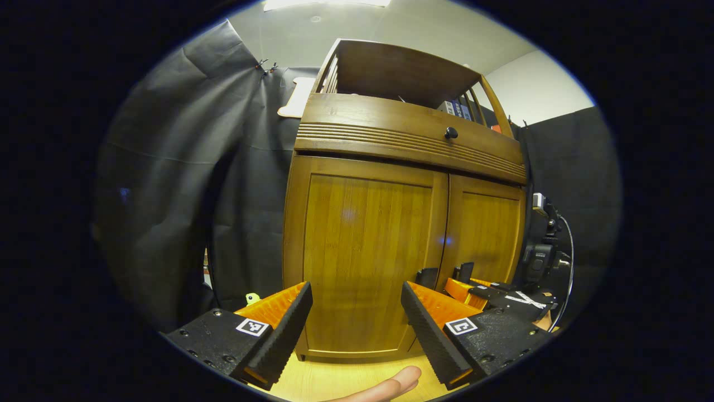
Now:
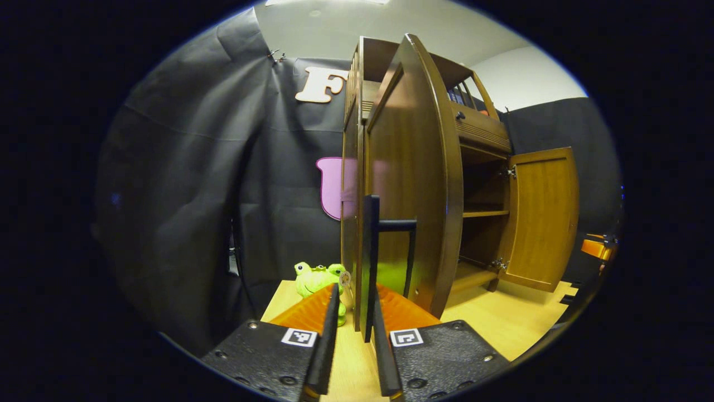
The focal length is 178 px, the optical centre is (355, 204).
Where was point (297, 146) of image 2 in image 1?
[275, 166]
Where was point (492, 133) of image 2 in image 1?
[500, 156]
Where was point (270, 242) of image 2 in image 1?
[243, 262]
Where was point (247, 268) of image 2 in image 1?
[220, 283]
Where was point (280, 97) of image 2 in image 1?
[265, 112]
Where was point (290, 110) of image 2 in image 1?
[272, 127]
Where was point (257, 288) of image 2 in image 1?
[228, 302]
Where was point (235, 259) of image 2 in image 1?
[208, 274]
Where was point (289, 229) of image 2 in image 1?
[262, 252]
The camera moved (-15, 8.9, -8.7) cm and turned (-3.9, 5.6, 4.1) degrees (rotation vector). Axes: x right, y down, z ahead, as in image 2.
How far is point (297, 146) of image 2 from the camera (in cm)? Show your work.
Same point in image 1: (275, 166)
Lens distortion: too large to triangulate
Depth ≈ 68.7 cm
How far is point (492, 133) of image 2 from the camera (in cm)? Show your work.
Same point in image 1: (500, 156)
Lens distortion: too large to triangulate
Depth ≈ 41.3 cm
